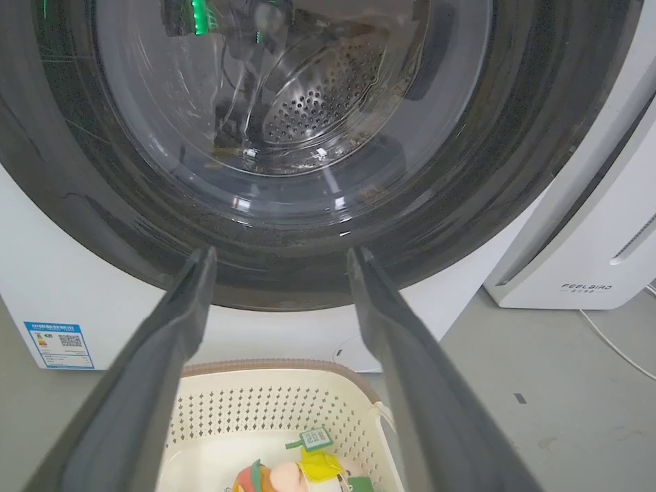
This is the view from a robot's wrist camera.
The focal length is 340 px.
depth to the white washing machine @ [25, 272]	32.7 cm.
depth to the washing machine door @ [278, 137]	33.2 cm.
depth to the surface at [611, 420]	66.7 cm.
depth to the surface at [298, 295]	35.7 cm.
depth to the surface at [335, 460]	40.0 cm.
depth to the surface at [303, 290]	35.4 cm.
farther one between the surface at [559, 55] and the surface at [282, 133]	The surface at [282, 133].
